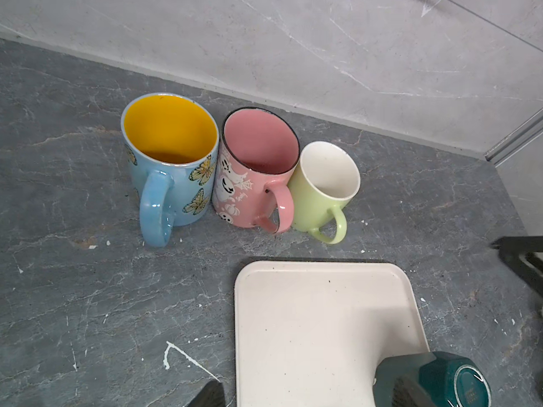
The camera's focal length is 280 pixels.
Depth to the light green mug at (325, 180), please. Use meters.
=> about 0.391 meters
Left or right: which way must the jaws travel to line up with the handle at (156, 221)?
=> left
Would a 0.3 meters advance of the TCP along its approach vector fall short of the handle at (156, 221)?
=> no
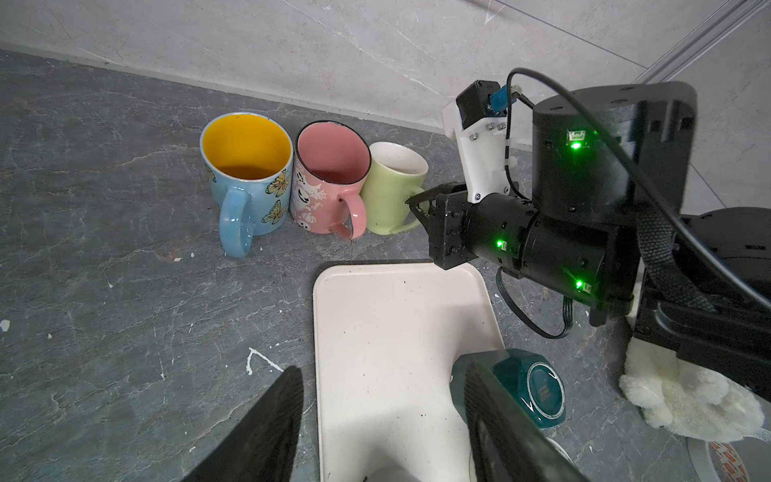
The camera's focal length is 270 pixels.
Depth to the handle at (234, 229), please. Use meters.
=> about 0.255 meters
Left or right: which way must the jaws travel to line up with the pink mug at (333, 151)?
=> left
Would a 0.13 meters advance of the TCP along its approach vector fall short of the pink mug at (333, 151)?
=> yes
